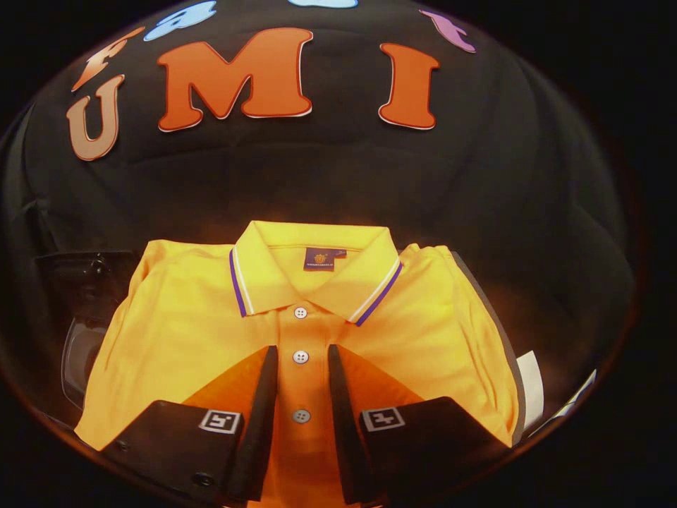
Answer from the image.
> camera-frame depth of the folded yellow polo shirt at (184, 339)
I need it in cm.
Around 13 centimetres.
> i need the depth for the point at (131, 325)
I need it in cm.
Around 12 centimetres.
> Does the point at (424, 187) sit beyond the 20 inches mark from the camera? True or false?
True.
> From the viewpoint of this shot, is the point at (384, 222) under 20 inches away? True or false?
False.
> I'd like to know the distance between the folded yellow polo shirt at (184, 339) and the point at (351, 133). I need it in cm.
Around 56 centimetres.
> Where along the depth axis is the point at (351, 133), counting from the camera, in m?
Around 0.48 metres.
